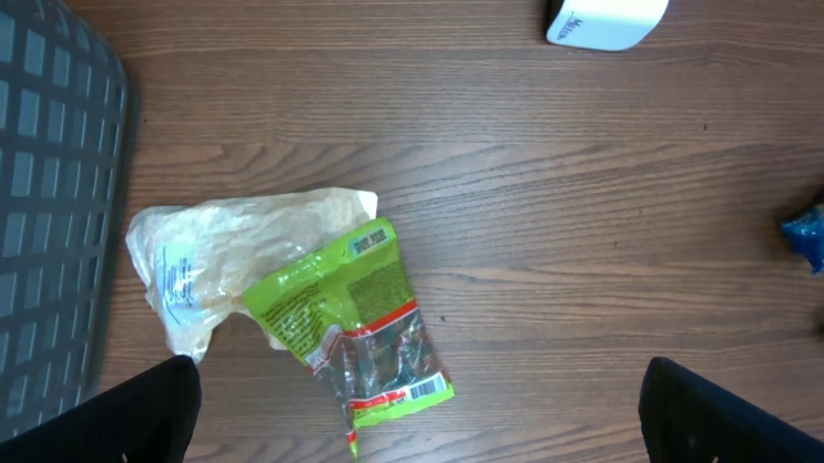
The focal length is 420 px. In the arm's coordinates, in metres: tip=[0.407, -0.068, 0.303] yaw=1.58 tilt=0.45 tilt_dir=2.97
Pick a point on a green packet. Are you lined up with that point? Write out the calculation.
Green packet: pixel (332, 304)
Going straight down, the gripper lands at: (384, 265)
Error right in the image: about -0.045 m
Error up in the image: about -0.032 m
Image right, in the arm's axes = (cos(yaw), sin(yaw)) = (cos(1.58), sin(1.58)) = (-0.009, 1.000)
Image up, in the arm's axes = (-sin(yaw), cos(yaw)) = (-1.000, -0.009)
Move = error right * image right + error up * image up = -0.045 * (-0.009, 1.000) + (-0.032) * (-1.000, -0.009) = (0.032, -0.045) m
Target = tip + move = (0.407, -0.068) + (0.032, -0.045) = (0.439, -0.113) m
Length of the move = sqrt(0.032^2 + (-0.045)^2) = 0.055 m
Lined up (within 0.02 m)? 0.055 >= 0.02, so no
